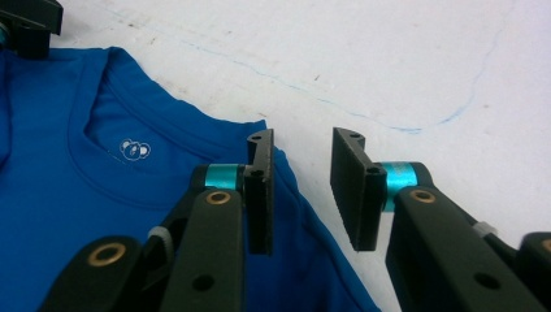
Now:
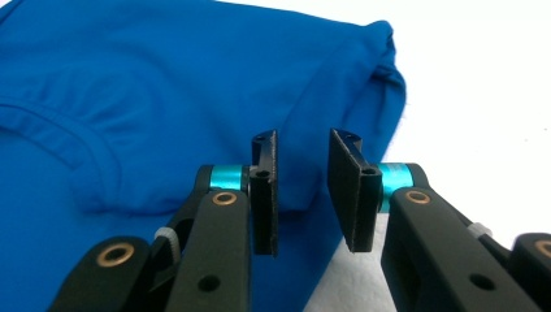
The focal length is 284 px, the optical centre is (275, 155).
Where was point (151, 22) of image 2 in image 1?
[128, 90]
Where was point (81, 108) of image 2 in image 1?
[26, 208]
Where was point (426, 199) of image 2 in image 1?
on the gripper
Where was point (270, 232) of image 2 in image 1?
on the gripper
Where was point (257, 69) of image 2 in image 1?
hidden
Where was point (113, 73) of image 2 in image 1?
[72, 161]
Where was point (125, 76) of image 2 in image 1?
[85, 167]
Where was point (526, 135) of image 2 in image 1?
out of view
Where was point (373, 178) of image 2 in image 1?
on the gripper
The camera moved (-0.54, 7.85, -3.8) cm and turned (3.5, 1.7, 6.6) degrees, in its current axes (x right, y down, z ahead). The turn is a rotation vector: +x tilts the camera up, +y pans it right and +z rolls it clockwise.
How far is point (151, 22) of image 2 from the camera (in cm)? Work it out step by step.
Same point in image 1: (128, 90)
Lens distortion: small
Without the rotation = (128, 90) rotated by (-3.5, -1.7, -6.6) degrees = (113, 125)
Shift in y = 125 - 22 = 103 px
Pixels from centre = 125 - 155 = -30 px
Depth = (focal length * move down - pixels from centre * move ahead) / shift = (284 * 7.85 - (-30) * (-3.8)) / 103 = (2229.4 - 114) / 103 = 2115.4 / 103 = 20.5 cm
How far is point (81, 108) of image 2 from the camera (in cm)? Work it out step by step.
Same point in image 1: (26, 208)
Lens distortion: small
Without the rotation = (26, 208) rotated by (-3.5, -1.7, -6.6) degrees = (15, 258)
Shift in y = 258 - 108 = 150 px
Pixels from centre = 258 - 155 = 103 px
Depth = (focal length * move down - pixels from centre * move ahead) / shift = (284 * 7.85 - 103 * (-3.8)) / 150 = (2229.4 - (-391.4)) / 150 = 2620.8 / 150 = 17.5 cm
